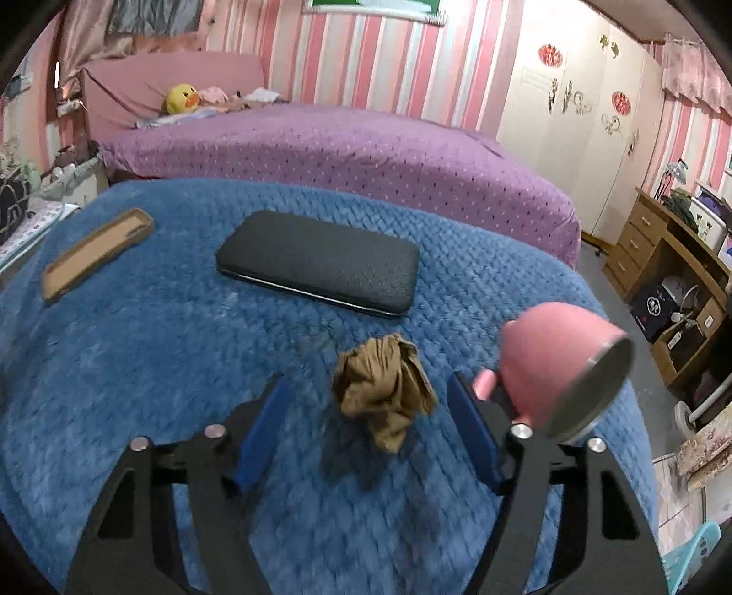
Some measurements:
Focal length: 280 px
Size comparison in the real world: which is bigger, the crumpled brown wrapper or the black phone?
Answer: the black phone
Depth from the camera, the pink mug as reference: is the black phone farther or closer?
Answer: farther
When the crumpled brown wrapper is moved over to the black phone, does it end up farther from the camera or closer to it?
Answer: farther
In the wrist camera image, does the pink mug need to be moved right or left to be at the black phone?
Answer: left
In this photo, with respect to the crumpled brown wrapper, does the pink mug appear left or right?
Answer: right
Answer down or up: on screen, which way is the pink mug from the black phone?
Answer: down
